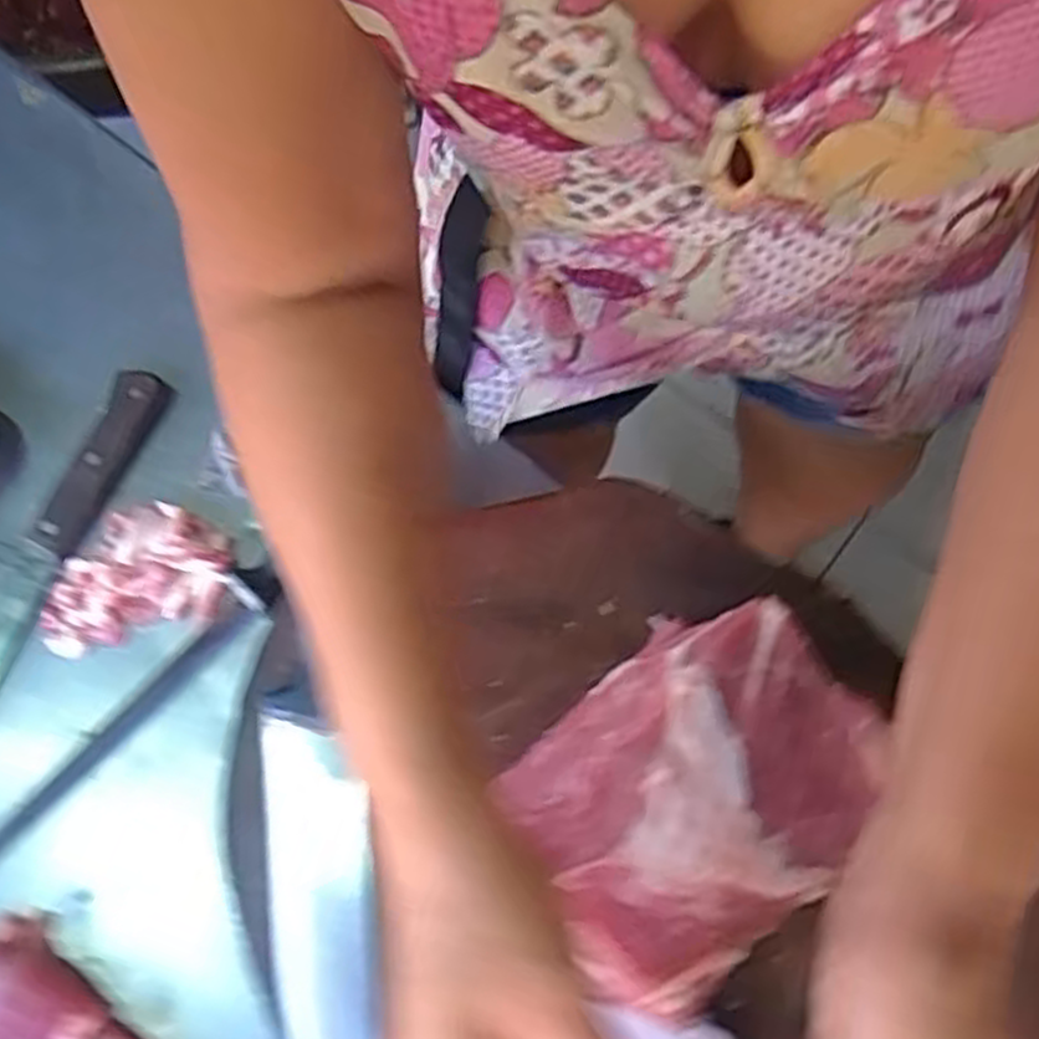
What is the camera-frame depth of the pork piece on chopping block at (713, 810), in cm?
45.3
